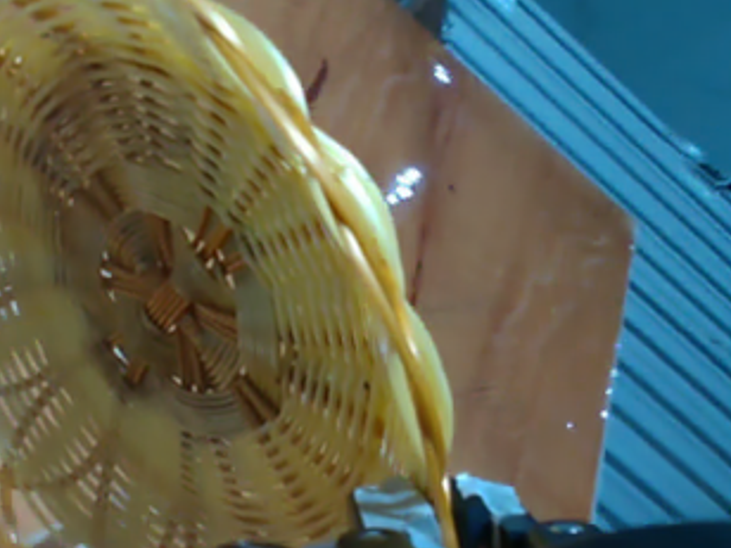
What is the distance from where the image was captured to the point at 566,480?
0.723 meters

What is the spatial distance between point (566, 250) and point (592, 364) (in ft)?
0.324

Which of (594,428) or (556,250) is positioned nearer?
(594,428)

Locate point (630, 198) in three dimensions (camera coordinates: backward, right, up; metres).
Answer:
(-0.971, 0.228, 0.066)

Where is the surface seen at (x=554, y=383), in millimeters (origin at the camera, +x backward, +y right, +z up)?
(-765, 129, -76)

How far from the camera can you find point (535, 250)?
2.720 ft

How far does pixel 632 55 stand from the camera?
108.7cm

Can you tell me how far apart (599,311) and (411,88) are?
0.222m

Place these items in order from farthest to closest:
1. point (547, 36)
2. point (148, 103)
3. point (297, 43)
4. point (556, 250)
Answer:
1. point (547, 36)
2. point (556, 250)
3. point (297, 43)
4. point (148, 103)

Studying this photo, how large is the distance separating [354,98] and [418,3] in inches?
5.79

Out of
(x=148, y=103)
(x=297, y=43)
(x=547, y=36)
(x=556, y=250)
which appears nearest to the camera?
(x=148, y=103)

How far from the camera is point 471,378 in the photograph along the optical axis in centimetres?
70.8

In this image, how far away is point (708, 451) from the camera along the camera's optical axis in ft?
2.815

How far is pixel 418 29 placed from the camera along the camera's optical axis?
2.857 feet

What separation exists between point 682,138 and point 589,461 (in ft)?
1.525

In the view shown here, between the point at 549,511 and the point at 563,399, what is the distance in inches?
3.65

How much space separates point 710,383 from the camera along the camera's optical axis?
2.987 feet

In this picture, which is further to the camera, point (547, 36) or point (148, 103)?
point (547, 36)

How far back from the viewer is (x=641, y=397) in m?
0.832

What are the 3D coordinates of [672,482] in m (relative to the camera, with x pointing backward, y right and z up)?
(-0.807, 0.219, -0.150)

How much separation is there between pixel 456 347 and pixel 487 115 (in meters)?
0.243

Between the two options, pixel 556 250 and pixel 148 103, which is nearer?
pixel 148 103

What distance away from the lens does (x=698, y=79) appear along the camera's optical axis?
108.7cm
